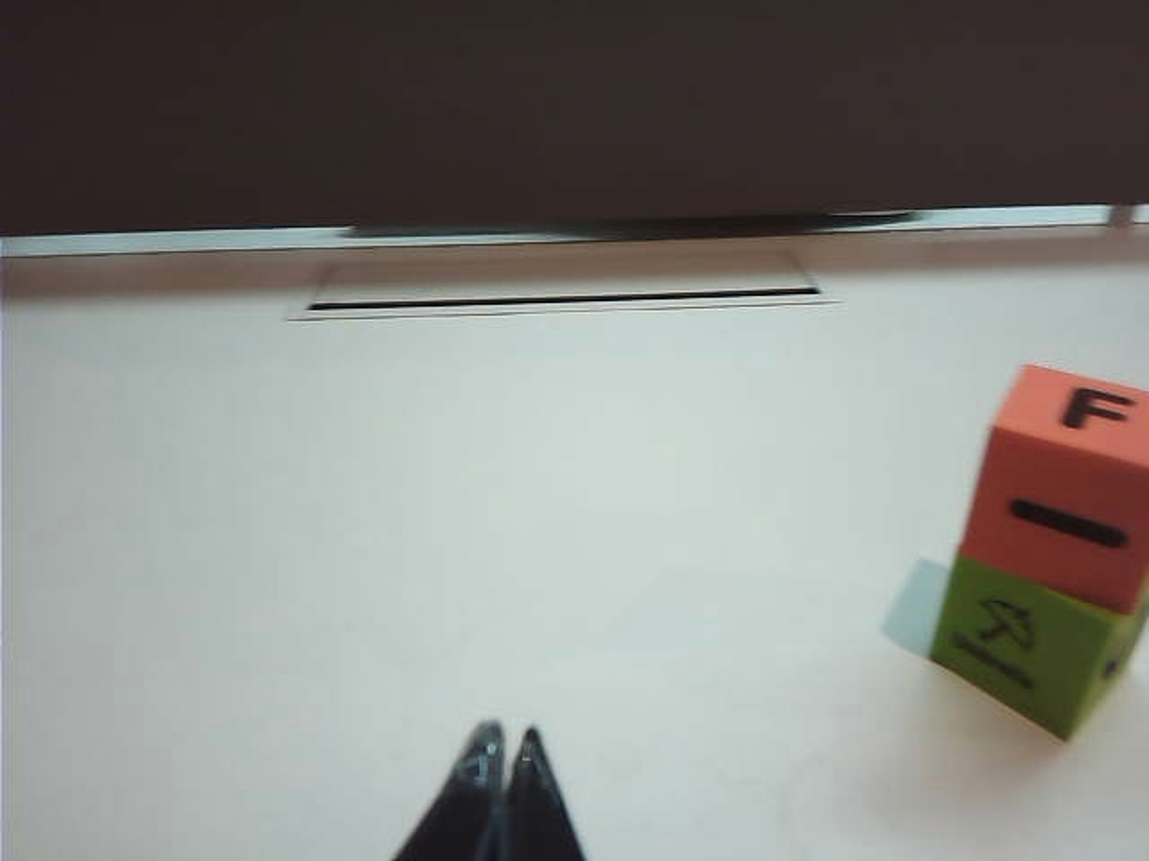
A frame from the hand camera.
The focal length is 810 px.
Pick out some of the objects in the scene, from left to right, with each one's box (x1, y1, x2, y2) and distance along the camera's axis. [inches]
1. green cube: [932, 554, 1149, 739]; 10.4 in
2. red cube: [960, 366, 1149, 613]; 9.6 in

